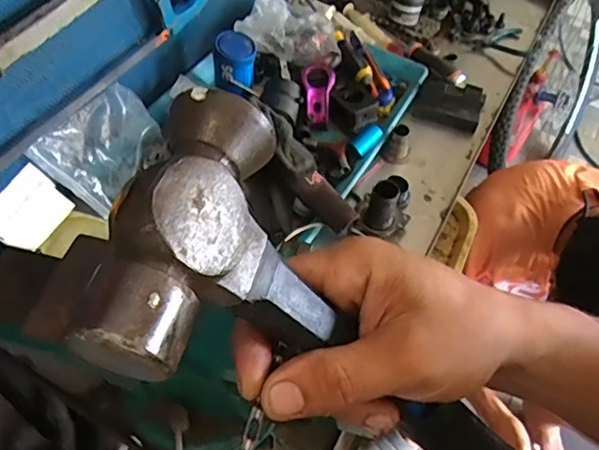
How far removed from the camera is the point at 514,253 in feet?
2.88

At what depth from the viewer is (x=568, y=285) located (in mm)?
661

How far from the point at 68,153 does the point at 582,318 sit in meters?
0.54

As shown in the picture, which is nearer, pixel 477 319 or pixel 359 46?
pixel 477 319

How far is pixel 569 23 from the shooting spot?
2.23 meters

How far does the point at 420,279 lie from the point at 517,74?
78.4 cm

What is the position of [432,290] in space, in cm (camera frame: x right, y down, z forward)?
(5.8, 2.8, 23.4)

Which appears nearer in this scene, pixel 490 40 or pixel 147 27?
pixel 147 27

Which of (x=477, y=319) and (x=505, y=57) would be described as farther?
(x=505, y=57)

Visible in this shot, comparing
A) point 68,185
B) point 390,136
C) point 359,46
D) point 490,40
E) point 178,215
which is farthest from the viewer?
point 490,40

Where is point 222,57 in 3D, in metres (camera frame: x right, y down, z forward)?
(-0.101, -0.221, 0.710)

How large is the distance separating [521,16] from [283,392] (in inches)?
39.92

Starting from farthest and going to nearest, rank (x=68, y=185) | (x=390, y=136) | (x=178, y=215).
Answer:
(x=390, y=136), (x=68, y=185), (x=178, y=215)

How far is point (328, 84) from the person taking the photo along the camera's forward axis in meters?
0.77

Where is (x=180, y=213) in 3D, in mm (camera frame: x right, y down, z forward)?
(-38, -4, 172)

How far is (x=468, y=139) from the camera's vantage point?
0.79 meters

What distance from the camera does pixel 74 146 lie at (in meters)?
0.62

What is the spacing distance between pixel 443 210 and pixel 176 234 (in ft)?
1.95

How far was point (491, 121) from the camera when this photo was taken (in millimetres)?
820

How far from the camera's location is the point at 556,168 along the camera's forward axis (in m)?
0.86

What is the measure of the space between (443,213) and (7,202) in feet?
1.72

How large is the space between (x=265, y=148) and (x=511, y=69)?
824mm

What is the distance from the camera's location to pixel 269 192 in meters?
0.68
